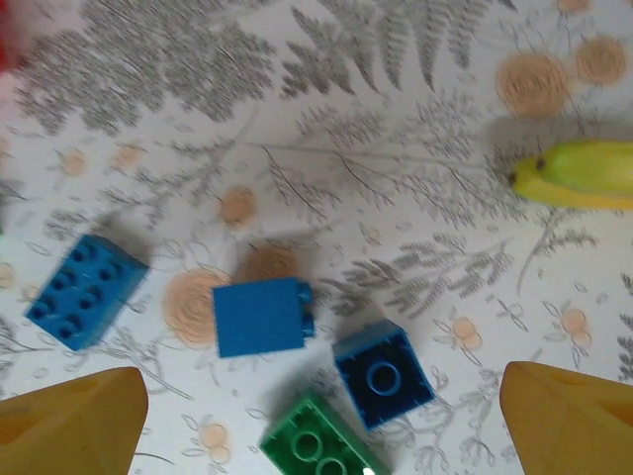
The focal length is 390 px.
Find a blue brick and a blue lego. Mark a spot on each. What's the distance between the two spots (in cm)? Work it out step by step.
Blue brick: at (262, 317), depth: about 16.9 cm
Blue lego: at (97, 276), depth: about 18.1 cm
Offset in the image plane: about 8.2 cm
Depth offset = 18.1 - 16.9 = 1.2 cm
Total distance = sqrt(offset in the image plane^2 + depth offset^2) = sqrt(8.2^2 + 1.2^2) = 8.3 cm
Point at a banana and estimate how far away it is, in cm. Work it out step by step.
Location: (581, 165)
Edges: (583, 192), (586, 141)
Size in pixels = sqrt((586 - 583)^2 + (192 - 141)^2) = 51 px
Actual size: about 2.1 cm
Distance = focal length * actual size / size in pixels = 390 * 2.1 / 51 = 16.1 cm
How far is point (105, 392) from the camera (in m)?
0.078
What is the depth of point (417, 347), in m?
0.199
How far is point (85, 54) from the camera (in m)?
0.215
